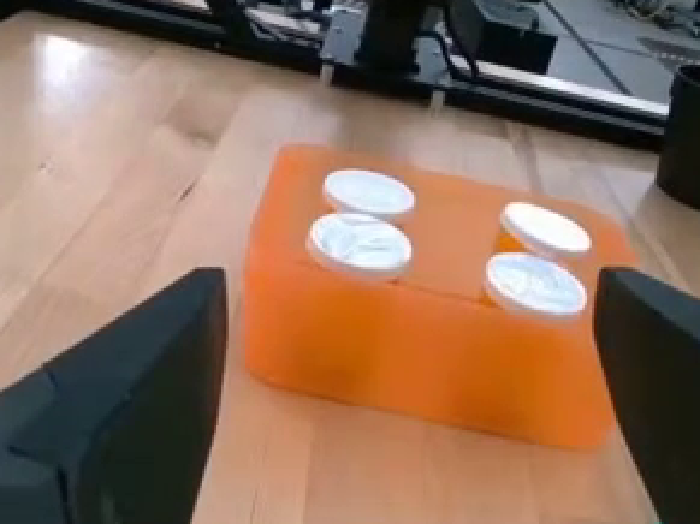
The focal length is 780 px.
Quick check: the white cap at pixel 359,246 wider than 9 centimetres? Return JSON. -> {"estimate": false}
